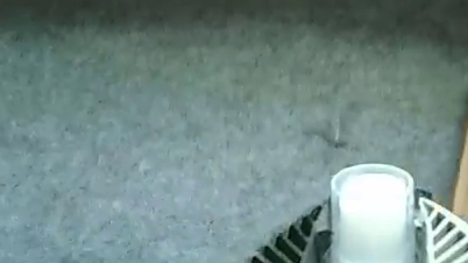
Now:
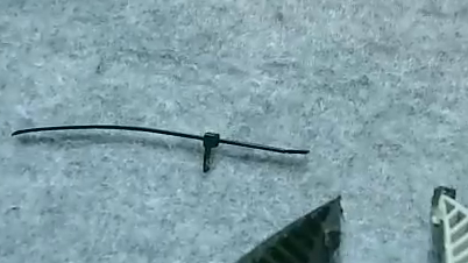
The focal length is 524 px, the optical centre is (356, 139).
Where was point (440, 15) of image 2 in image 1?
out of view
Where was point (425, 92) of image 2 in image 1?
out of view
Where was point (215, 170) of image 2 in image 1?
out of view
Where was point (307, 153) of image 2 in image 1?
out of view
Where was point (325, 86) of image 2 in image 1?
out of view
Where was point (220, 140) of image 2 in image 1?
out of view
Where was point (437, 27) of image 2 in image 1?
out of view
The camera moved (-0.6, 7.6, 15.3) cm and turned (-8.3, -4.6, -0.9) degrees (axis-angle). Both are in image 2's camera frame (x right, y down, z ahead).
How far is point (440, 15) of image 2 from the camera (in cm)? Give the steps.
In image 1: out of view, so can't triangulate
Depth ~ 18.7 cm
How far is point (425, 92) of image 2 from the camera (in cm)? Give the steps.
In image 1: out of view, so can't triangulate
Depth ~ 18.2 cm
